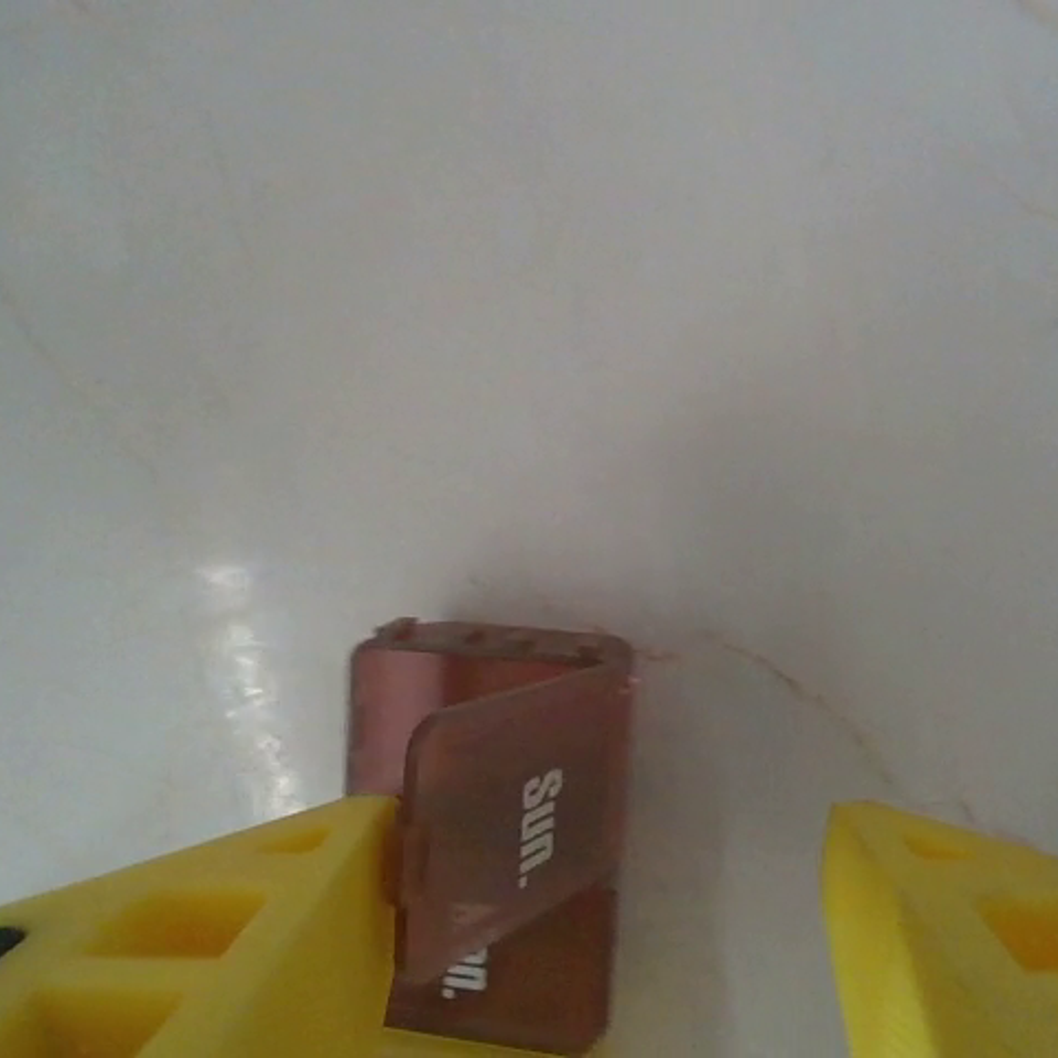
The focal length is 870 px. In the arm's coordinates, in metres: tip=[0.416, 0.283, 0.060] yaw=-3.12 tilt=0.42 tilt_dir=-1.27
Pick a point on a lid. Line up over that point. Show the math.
Lid: at (501, 726)
Spot straight below the gripper: (632, 772)
Gap right in the picture ≈ -0.013 m
Gap up in the picture ≈ 0.011 m
Picture right, in the arm's axes = (cos(yaw), sin(yaw)) = (cos(-3.12), sin(-3.12)) = (-1.000, -0.022)
Picture up, in the arm's axes = (-sin(yaw), cos(yaw)) = (0.022, -1.000)
Move = gap right × picture right + gap up × picture up = -0.013 × (-1.000, -0.022) + 0.011 × (0.022, -1.000) = (0.013, -0.011) m
New position = tip + move = (0.416, 0.283) + (0.013, -0.011) = (0.429, 0.272) m
Distance to move = √(0.013² + (-0.011)²) = 0.017 m
Lined up to begin with (within 0.02 m)? 0.017 < 0.02, so yes
